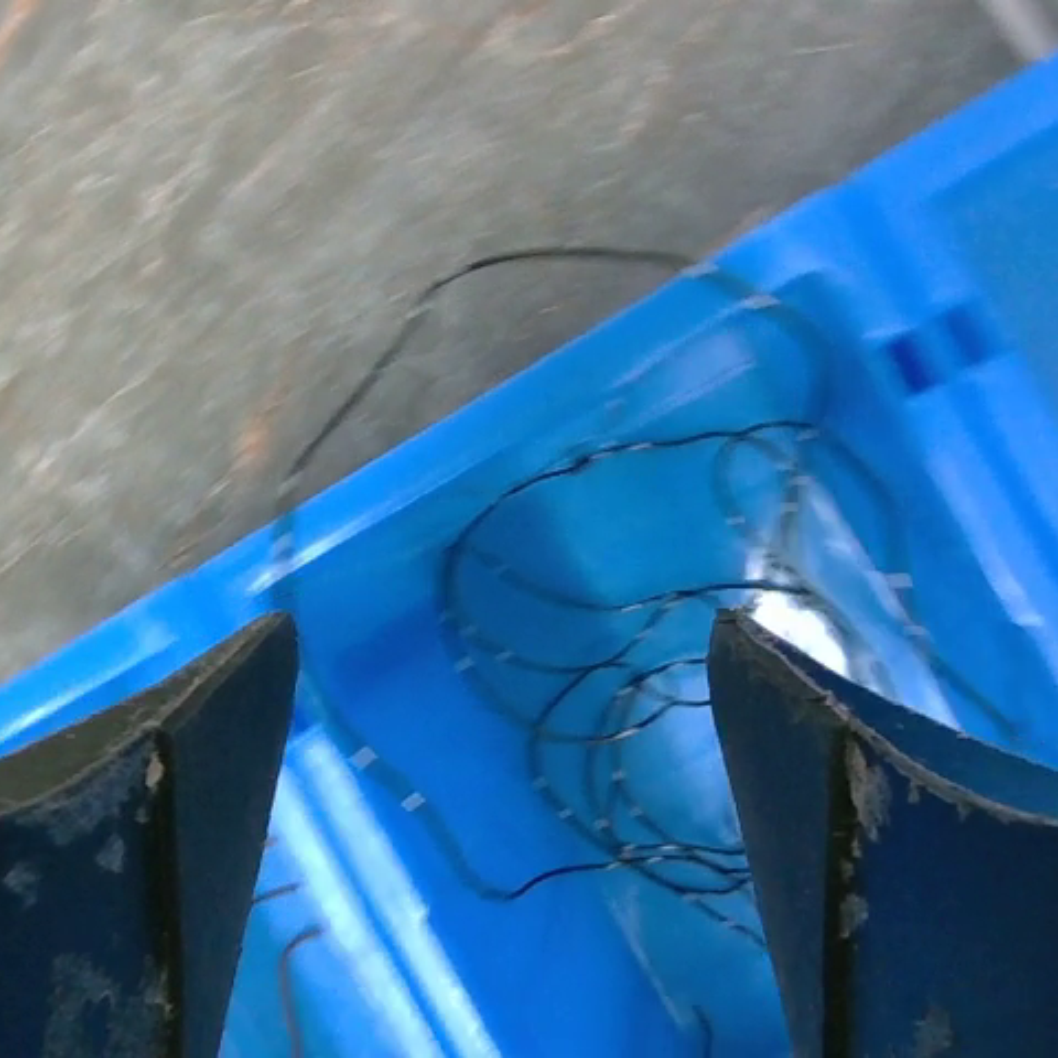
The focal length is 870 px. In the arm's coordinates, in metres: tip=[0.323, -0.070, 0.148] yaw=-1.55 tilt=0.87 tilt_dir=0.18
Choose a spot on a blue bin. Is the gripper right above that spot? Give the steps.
Blue bin: pixel (984, 347)
Spot straight below the gripper: (575, 575)
Error right in the image ≈ 0.086 m
Error up in the image ≈ 0.050 m
Image right, in the arm's axes = (cos(yaw), sin(yaw)) = (cos(-1.55), sin(-1.55)) = (0.021, -1.000)
Image up, in the arm's axes = (-sin(yaw), cos(yaw)) = (1.000, 0.021)
Move = error right × image right + error up × image up = 0.086 × (0.021, -1.000) + 0.050 × (1.000, 0.021) = (0.052, -0.085) m
Goal = tip + move = (0.323, -0.070) + (0.052, -0.085) = (0.375, -0.155) m
Length of the move = √(0.052² + (-0.085)²) = 0.100 m
Lined up (within 0.02 m)? 0.100 ≥ 0.02, so no
